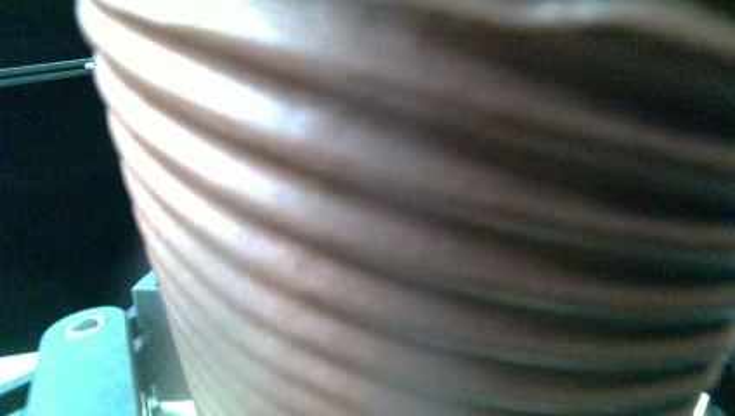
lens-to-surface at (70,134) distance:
105.4 centimeters
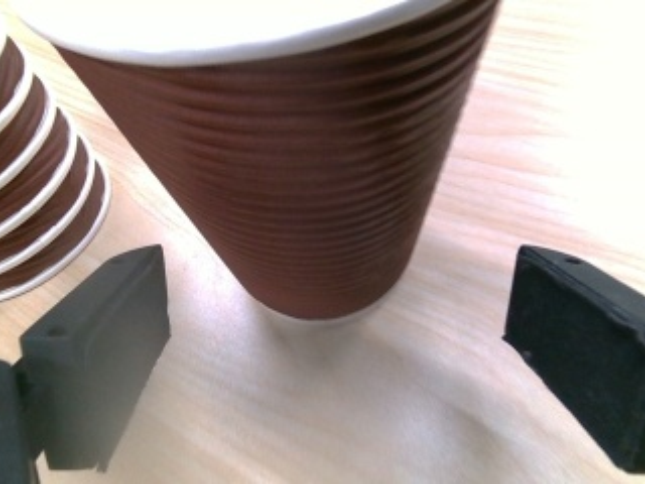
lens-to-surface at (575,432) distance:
12.3 centimeters
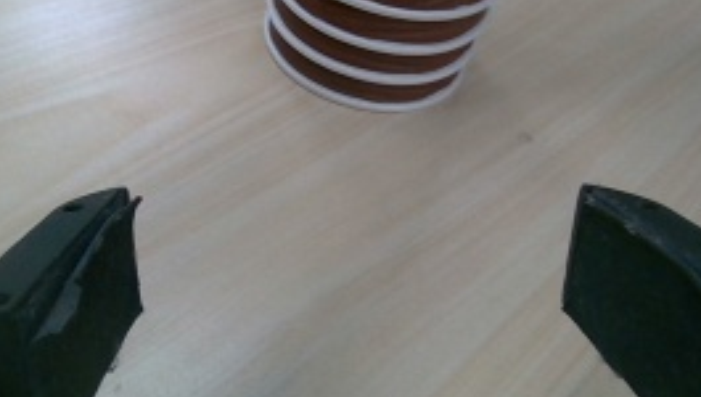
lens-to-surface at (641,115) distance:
26.1 centimeters
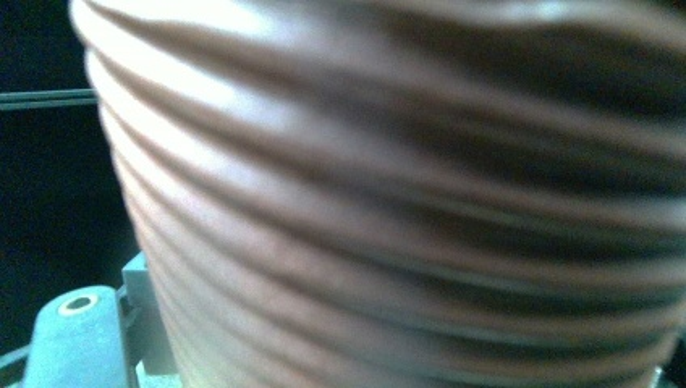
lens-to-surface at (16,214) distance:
97.7 centimeters
